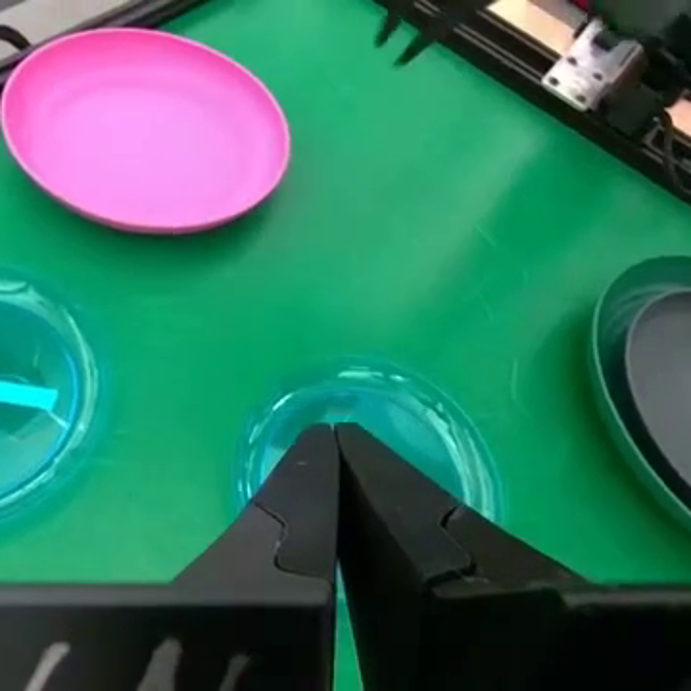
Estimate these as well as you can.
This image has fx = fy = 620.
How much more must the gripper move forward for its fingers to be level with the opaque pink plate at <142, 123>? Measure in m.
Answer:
0.390 metres
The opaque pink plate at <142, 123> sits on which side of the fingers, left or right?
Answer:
left
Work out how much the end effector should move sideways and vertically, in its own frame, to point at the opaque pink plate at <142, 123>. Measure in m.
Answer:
left: 0.105 metres, up: 0.058 metres
